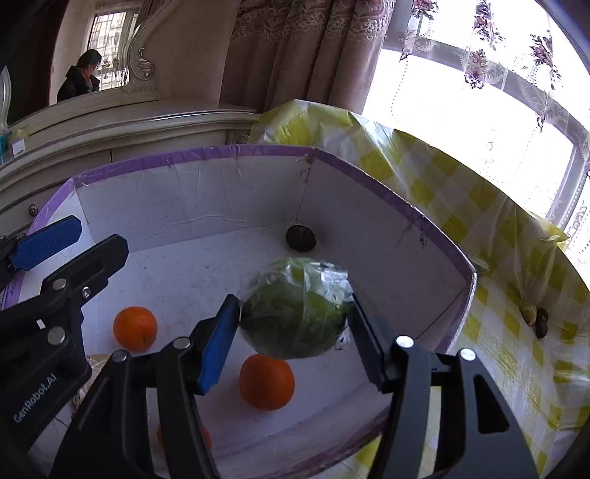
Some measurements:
Input: With equal real widths, which would appear wider in the image: the green fruit at pixel (294,315) or the dark round fruit at pixel (299,237)?
Output: the green fruit
Input: If the only one of the green fruit at pixel (294,315) and the dark round fruit at pixel (299,237) left unmoved is the one nearest the lens, is the dark round fruit at pixel (299,237) left unmoved?
Output: no
